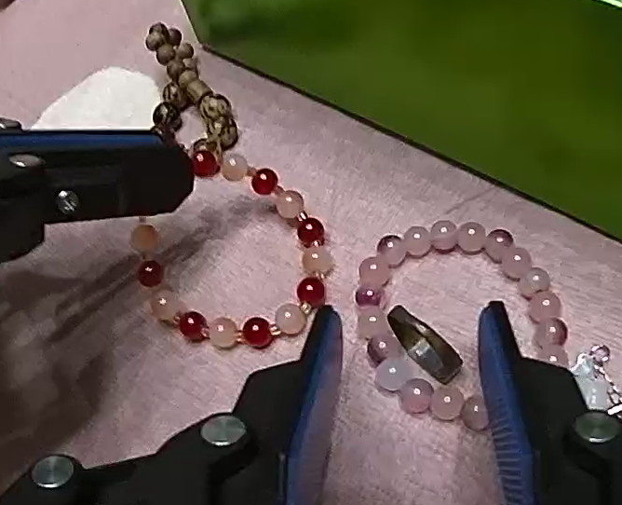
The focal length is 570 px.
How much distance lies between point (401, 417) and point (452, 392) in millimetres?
14

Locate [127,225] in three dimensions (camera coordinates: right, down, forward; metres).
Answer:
(-0.064, -0.008, 0.191)

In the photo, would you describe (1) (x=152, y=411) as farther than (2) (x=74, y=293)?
No

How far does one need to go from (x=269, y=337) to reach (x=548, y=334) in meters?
0.072

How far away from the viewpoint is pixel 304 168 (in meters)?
0.184

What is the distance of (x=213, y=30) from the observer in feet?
0.706

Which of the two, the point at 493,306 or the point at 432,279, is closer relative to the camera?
the point at 493,306

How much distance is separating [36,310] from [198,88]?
0.099 meters

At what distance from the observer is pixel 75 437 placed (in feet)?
0.499

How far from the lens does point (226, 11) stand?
0.197 m

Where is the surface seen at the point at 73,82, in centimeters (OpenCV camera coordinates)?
(-11.7, -7.7, 25.1)

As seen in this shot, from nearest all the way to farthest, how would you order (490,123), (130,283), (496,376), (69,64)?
(496,376) < (490,123) < (130,283) < (69,64)

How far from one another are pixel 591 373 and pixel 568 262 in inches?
1.29

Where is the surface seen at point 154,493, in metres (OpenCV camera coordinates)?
(-0.022, 0.033, 0.072)

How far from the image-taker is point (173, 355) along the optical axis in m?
0.159

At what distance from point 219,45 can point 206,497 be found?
191 mm

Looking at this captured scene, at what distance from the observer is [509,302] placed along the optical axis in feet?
0.465

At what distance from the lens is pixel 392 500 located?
12.4cm

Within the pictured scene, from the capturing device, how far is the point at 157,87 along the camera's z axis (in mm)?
230

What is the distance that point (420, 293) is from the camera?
0.491 ft

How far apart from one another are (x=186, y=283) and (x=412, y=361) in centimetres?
7.2

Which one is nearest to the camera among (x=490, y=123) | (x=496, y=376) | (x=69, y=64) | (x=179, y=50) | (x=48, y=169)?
(x=496, y=376)

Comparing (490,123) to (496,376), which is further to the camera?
(490,123)
